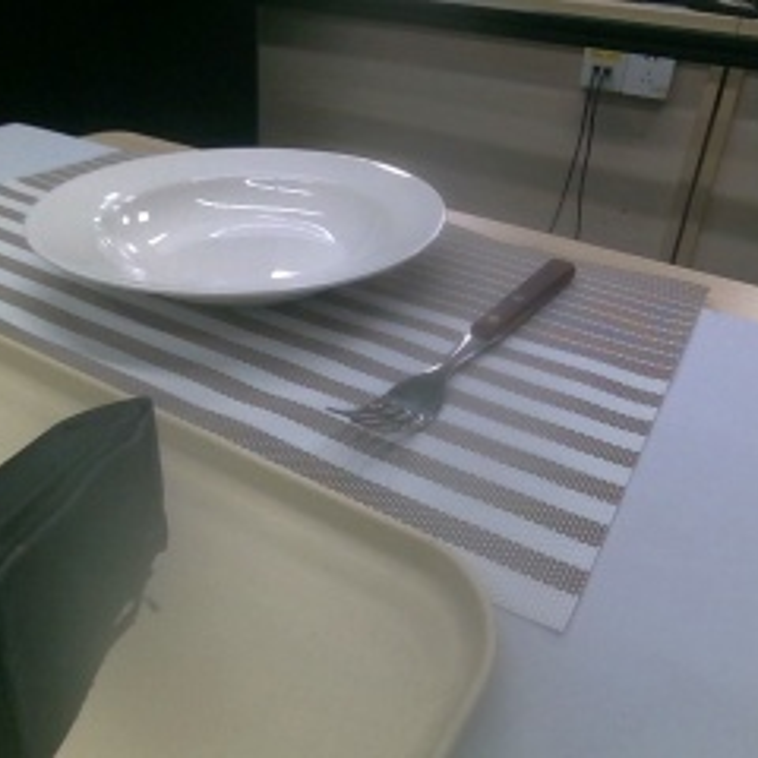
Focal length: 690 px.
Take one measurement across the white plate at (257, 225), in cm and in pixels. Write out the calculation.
Actual span ≈ 19.9 cm
Opposite edges: (26, 225), (440, 225)
Span in pixels = 440 − 26 = 414 px
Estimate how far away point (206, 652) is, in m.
0.176
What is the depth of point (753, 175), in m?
1.316
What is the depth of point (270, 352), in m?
0.304
